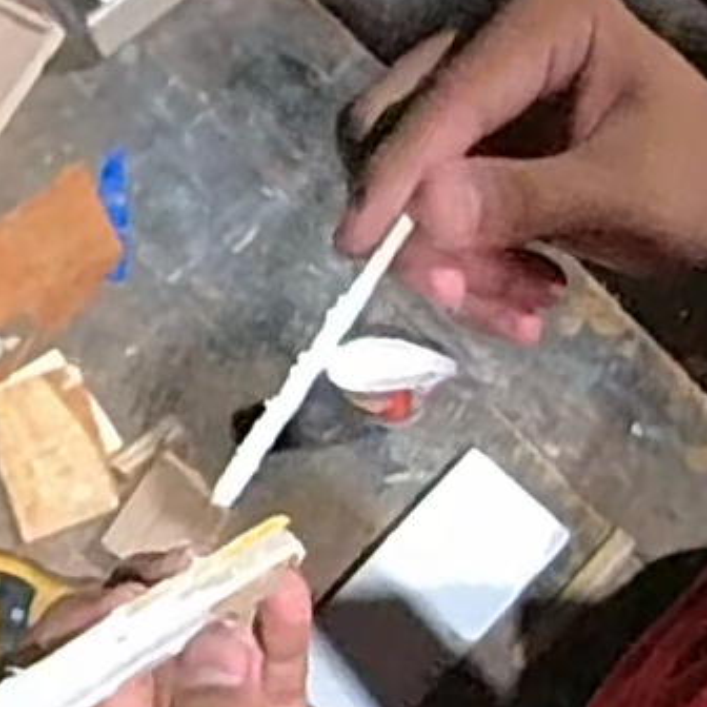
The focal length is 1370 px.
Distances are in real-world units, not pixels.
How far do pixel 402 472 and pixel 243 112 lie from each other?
0.769 feet

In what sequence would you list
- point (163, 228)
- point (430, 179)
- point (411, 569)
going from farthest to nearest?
point (163, 228) > point (411, 569) > point (430, 179)

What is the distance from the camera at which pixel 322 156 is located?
810 millimetres

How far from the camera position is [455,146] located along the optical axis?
327mm

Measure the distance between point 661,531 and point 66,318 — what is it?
364 millimetres

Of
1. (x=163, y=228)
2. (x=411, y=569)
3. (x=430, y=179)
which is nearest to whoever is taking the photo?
(x=430, y=179)

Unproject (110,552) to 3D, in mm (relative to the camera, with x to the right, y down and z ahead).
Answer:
(-137, 112, 765)

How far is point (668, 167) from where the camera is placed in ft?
1.133

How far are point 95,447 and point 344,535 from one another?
0.496 ft

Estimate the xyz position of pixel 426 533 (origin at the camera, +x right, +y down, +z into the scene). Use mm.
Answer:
(40, 99, 746)

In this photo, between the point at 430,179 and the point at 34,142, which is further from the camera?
the point at 34,142

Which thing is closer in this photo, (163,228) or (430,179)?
(430,179)

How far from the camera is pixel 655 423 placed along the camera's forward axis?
2.555 feet

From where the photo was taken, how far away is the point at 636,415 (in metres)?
0.781

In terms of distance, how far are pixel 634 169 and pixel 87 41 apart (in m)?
0.562

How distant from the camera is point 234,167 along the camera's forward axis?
2.692ft

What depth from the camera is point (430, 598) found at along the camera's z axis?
740 mm

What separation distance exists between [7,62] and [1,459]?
0.781 ft

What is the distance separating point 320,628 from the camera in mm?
733

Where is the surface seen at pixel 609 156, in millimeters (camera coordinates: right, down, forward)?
(62, -48, 339)

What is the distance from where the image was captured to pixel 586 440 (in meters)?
0.778

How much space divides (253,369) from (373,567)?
0.138 m

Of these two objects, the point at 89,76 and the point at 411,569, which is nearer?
the point at 411,569
